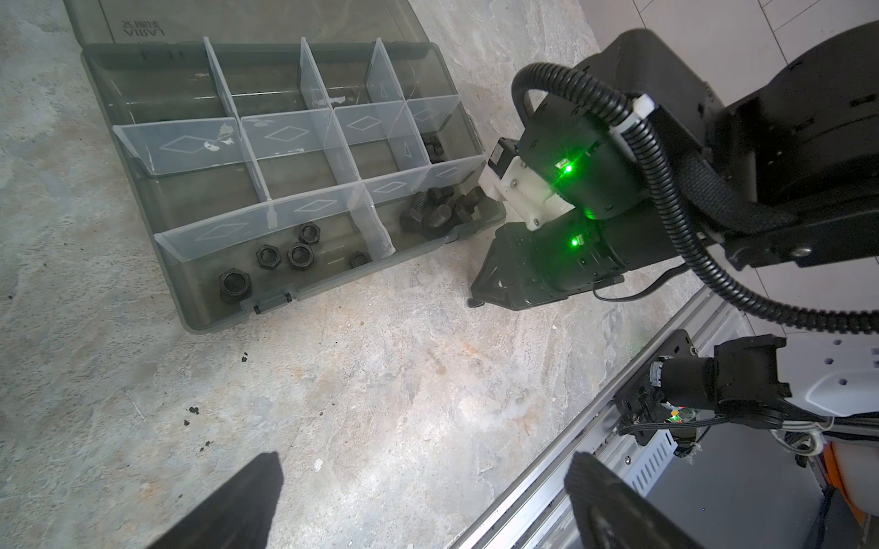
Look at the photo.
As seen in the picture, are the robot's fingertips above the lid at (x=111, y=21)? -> No
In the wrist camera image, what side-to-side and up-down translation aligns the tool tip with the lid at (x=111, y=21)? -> 9.6 in to the left, 6.1 in up
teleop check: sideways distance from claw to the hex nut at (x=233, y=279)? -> 6.2 in to the left
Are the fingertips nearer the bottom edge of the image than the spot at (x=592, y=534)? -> No
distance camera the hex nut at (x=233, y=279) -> About 9.8 in
